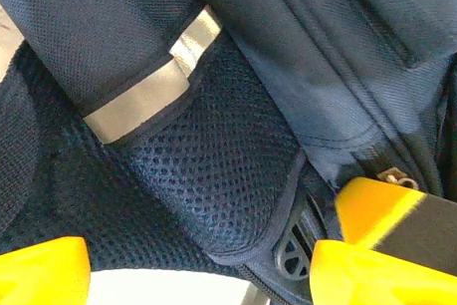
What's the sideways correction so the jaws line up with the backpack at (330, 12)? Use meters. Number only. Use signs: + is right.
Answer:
+0.045
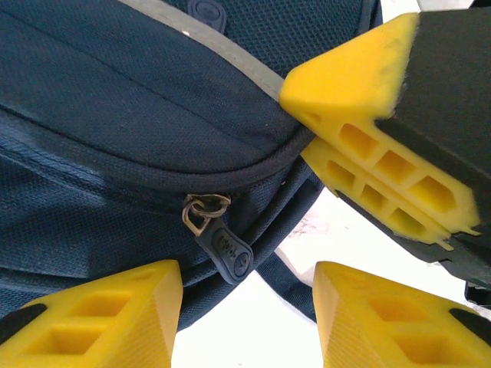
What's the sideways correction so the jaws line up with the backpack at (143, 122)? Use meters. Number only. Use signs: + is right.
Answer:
-0.027
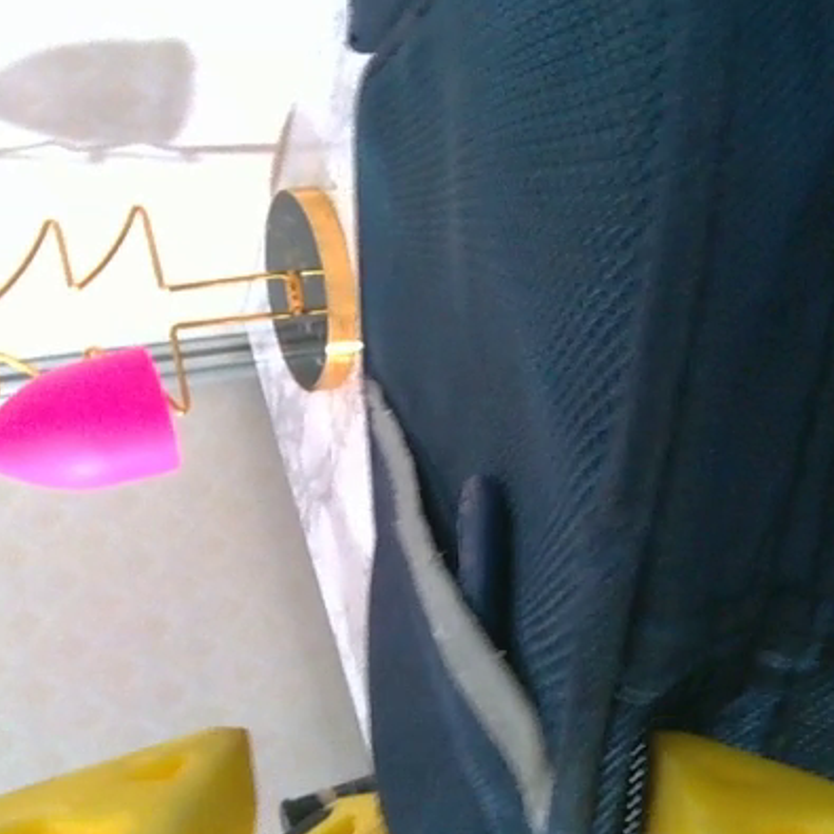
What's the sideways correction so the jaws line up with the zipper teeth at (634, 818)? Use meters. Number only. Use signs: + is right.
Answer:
+0.021
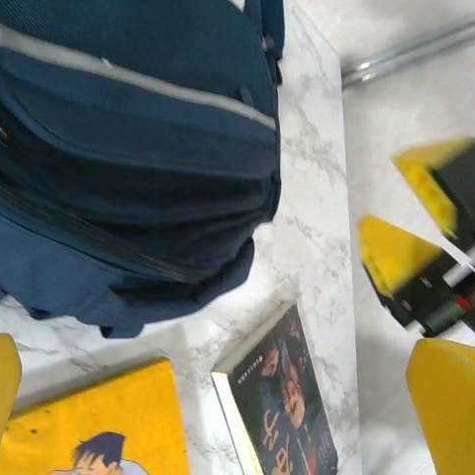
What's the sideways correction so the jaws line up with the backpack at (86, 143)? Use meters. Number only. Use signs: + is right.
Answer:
-0.063
